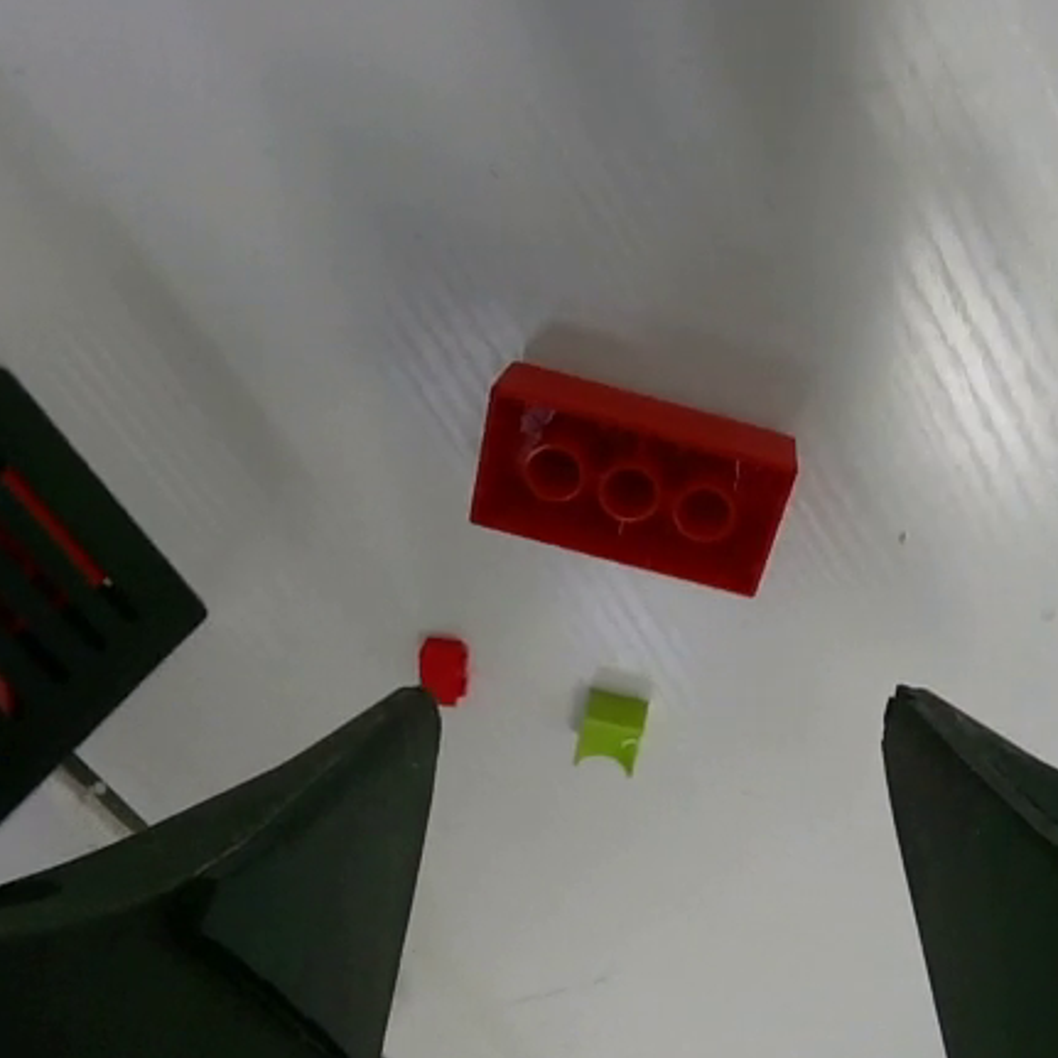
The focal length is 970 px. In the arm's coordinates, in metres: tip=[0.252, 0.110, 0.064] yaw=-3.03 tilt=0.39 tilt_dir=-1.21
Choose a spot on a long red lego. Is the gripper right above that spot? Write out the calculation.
Long red lego: at (605, 472)
Going straight down, the gripper lands at: (689, 536)
Gap right in the picture ≈ -0.018 m
Gap up in the picture ≈ 0.012 m
Picture right, in the arm's axes = (cos(yaw), sin(yaw)) = (cos(-3.03), sin(-3.03)) = (-0.994, -0.111)
Picture up, in the arm's axes = (-sin(yaw), cos(yaw)) = (0.111, -0.994)
Move = gap right * picture right + gap up * picture up = -0.018 * (-0.994, -0.111) + 0.012 * (0.111, -0.994) = (0.019, -0.010) m
New position = tip + move = (0.252, 0.110) + (0.019, -0.010) = (0.271, 0.100) m
Length of the move = sqrt(0.019^2 + (-0.010)^2) = 0.021 m
Lined up (within 0.02 m)? 0.021 >= 0.02, so no
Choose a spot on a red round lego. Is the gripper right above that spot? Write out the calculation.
Red round lego: at (443, 656)
Going straight down, the gripper lands at: (689, 536)
Gap right in the picture ≈ -0.063 m
Gap up in the picture ≈ -0.044 m
Picture right, in the arm's axes = (cos(yaw), sin(yaw)) = (cos(-3.03), sin(-3.03)) = (-0.994, -0.111)
Picture up, in the arm's axes = (-sin(yaw), cos(yaw)) = (0.111, -0.994)
Move = gap right * picture right + gap up * picture up = -0.063 * (-0.994, -0.111) + (-0.044) * (0.111, -0.994) = (0.058, 0.051) m
New position = tip + move = (0.252, 0.110) + (0.058, 0.051) = (0.310, 0.161) m
Length of the move = sqrt(0.058^2 + 0.051^2) = 0.077 m
Lined up (within 0.02 m)? 0.077 >= 0.02, so no
